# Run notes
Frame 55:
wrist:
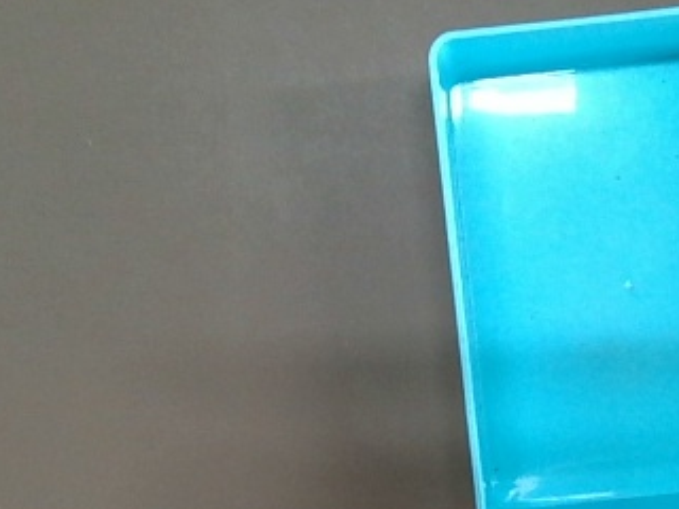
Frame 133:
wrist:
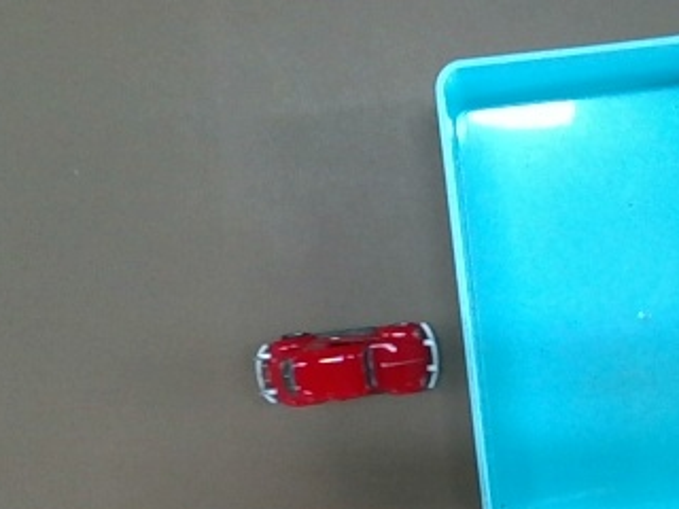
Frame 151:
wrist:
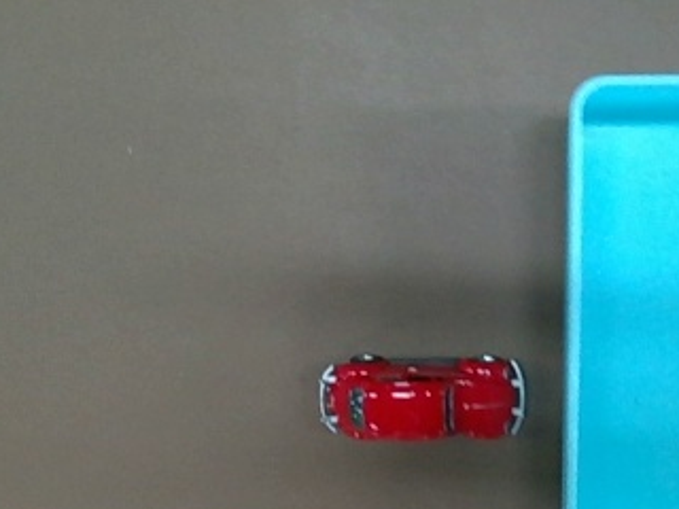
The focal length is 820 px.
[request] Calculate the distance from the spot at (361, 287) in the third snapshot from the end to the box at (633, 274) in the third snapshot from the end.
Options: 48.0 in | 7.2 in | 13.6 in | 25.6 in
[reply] 7.2 in
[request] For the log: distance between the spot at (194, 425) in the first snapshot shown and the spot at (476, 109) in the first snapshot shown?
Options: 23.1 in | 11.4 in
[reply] 11.4 in
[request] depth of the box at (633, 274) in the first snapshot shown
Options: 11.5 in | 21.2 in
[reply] 21.2 in
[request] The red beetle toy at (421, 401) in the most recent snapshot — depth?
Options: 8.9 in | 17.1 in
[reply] 17.1 in
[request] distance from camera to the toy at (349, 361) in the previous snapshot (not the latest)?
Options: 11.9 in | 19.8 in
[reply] 19.8 in
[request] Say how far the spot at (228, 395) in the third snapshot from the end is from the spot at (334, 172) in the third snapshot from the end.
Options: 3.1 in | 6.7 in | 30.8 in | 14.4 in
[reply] 6.7 in
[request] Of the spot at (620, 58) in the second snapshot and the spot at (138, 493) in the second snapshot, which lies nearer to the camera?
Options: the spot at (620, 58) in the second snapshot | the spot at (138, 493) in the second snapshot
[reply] the spot at (620, 58) in the second snapshot
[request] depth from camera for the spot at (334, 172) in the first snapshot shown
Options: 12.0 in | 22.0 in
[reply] 22.0 in
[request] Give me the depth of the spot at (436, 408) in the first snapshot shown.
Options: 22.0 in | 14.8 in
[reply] 22.0 in
